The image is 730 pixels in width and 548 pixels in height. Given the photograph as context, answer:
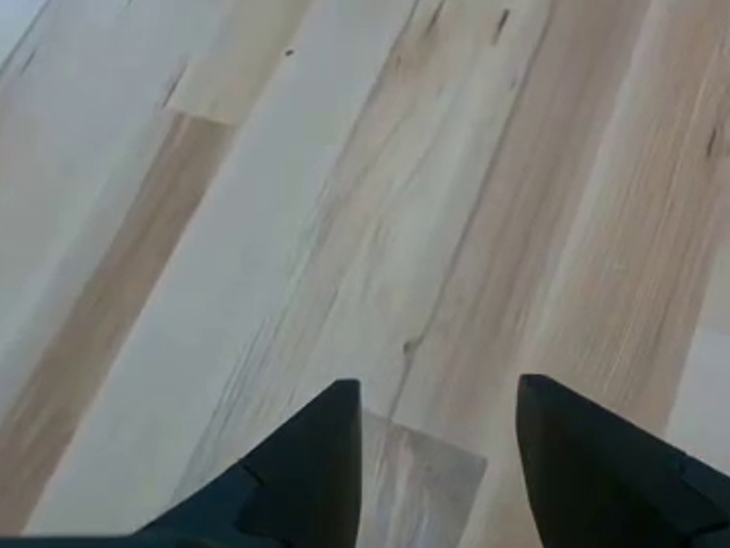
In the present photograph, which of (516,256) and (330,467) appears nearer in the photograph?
(330,467)

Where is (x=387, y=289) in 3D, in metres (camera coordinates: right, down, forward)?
(0.008, 0.005, 0.220)

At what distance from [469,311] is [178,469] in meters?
0.10

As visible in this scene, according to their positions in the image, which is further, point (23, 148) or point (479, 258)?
point (23, 148)

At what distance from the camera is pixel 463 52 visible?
0.838ft

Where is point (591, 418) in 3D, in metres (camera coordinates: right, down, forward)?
(0.030, 0.019, 0.086)

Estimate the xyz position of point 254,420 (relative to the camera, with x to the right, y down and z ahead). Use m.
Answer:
(-0.035, 0.047, 0.210)

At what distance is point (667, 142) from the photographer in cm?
22.2

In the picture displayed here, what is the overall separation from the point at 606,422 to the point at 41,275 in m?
0.23

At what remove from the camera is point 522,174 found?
22.8 centimetres

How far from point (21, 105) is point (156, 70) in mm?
64

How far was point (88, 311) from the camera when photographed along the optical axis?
240 millimetres

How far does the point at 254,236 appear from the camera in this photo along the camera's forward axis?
0.787 ft

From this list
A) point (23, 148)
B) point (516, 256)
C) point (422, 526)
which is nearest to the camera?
point (422, 526)

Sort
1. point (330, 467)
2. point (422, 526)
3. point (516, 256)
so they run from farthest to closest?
point (516, 256)
point (422, 526)
point (330, 467)

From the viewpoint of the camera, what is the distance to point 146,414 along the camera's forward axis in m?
0.22

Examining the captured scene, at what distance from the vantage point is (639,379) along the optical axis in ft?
0.63

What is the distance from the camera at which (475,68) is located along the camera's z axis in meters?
0.25

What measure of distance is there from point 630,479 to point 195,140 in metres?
0.23

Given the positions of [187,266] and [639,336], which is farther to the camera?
[187,266]

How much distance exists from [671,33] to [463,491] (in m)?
0.18

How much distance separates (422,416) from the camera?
20.0 centimetres

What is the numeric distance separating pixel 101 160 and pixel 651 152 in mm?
209
